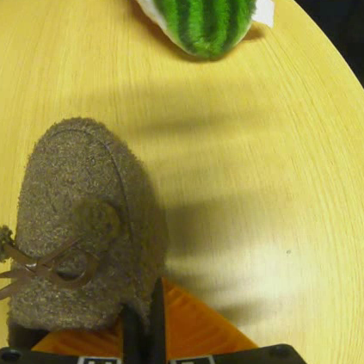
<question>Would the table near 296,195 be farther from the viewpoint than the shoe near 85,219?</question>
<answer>Yes.</answer>
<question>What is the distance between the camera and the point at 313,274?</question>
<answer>15.6 cm.</answer>
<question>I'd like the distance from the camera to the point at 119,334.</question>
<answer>8.9 cm.</answer>
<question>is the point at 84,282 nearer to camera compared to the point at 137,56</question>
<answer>Yes.</answer>
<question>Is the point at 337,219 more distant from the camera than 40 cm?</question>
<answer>No.</answer>
